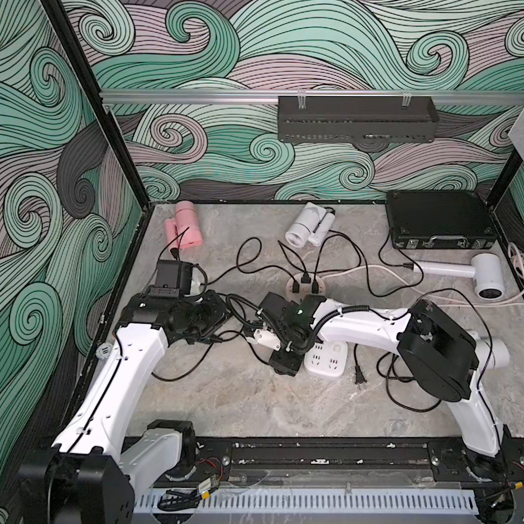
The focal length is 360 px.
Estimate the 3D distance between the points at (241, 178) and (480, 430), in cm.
94.7
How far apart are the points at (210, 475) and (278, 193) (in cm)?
82.0
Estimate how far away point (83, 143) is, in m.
0.941
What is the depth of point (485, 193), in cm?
125.1
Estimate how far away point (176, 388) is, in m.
0.848
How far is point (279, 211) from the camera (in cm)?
121.2
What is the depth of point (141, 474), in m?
0.512
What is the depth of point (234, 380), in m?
0.860
